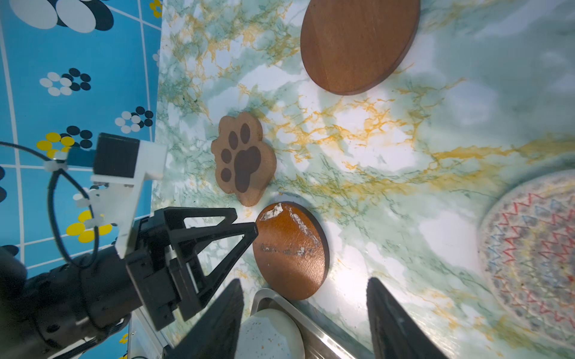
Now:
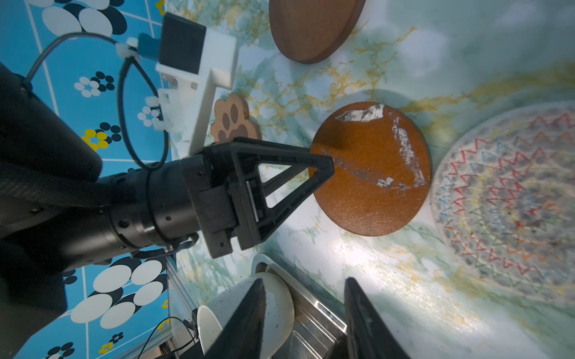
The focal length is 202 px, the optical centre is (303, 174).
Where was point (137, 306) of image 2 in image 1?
hidden
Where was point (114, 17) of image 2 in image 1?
[100, 11]
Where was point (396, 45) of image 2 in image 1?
[443, 92]
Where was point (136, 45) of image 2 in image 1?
moved
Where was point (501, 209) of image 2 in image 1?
[554, 263]
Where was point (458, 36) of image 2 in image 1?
[510, 93]
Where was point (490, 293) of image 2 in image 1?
[535, 344]
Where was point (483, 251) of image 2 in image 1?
[534, 302]
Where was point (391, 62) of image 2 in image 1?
[437, 107]
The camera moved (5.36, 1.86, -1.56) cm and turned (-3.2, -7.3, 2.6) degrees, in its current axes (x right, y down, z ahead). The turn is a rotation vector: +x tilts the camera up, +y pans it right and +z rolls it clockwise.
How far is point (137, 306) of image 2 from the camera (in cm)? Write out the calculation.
Same point in image 1: hidden, so can't triangulate
Depth ~ 63.8 cm
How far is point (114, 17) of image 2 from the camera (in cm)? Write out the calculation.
Same point in image 1: (100, 11)
Lens distortion: small, but non-square pixels can throw off triangulation
Depth ~ 42.2 cm
